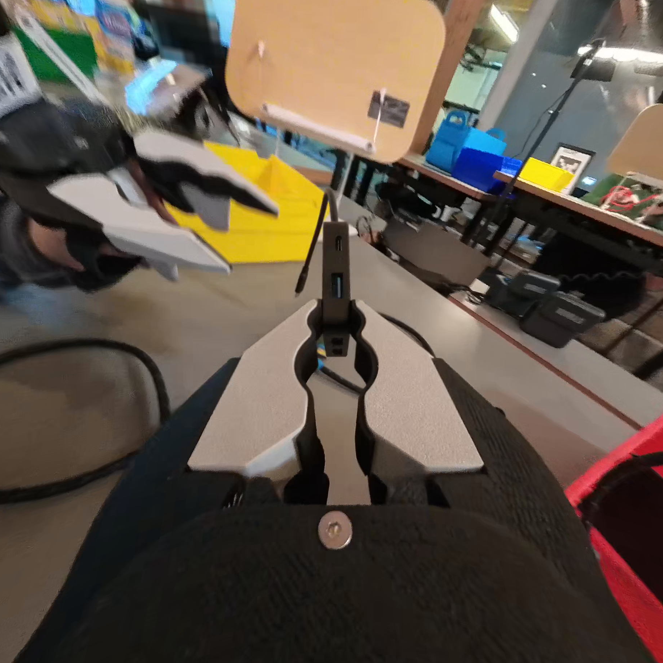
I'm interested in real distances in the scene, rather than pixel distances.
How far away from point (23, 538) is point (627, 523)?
0.401 m

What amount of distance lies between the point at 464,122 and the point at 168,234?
227.0 cm

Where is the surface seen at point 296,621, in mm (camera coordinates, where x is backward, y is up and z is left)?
(-41, -40, 5)

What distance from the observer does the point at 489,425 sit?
0.237ft

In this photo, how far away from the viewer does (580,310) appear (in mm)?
430

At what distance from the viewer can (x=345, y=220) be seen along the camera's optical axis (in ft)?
2.287

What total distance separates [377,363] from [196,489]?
5.8 cm

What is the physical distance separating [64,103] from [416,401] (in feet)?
0.891

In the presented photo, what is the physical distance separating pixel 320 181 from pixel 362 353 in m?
0.870

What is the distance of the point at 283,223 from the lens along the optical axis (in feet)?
1.321

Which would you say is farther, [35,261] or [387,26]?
[387,26]

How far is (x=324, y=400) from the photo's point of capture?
0.275 m

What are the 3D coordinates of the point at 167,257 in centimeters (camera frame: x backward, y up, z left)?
(-15.8, 4.0, 8.8)

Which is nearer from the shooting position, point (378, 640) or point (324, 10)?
point (378, 640)

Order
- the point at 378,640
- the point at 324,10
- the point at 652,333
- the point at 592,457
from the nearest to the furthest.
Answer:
the point at 378,640
the point at 592,457
the point at 324,10
the point at 652,333

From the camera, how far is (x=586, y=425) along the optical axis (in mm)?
352

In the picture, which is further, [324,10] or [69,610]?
[324,10]

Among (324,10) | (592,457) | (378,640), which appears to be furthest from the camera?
(324,10)

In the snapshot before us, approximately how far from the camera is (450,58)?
2.274 meters

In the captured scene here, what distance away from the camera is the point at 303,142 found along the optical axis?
362.9 cm

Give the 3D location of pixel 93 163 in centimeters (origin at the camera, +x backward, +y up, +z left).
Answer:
(-17.7, 10.1, 14.2)

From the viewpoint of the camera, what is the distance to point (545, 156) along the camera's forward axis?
117.99 inches

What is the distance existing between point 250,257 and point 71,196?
26.4 centimetres
